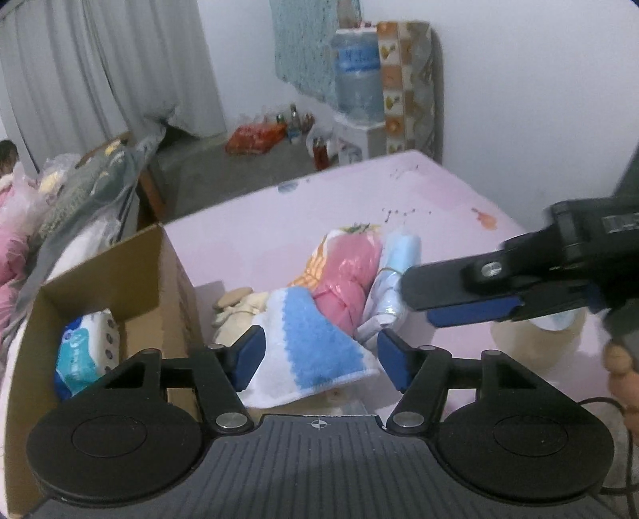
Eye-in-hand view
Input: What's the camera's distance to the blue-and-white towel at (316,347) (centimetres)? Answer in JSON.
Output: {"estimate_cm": 20.4}
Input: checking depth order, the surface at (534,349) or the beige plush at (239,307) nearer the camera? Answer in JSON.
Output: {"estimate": "surface at (534,349)"}
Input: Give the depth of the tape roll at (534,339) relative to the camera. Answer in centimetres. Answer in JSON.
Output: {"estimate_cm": 21.2}
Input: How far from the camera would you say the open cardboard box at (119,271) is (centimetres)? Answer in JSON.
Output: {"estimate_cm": 30.7}
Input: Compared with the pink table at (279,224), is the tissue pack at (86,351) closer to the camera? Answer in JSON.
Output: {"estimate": true}
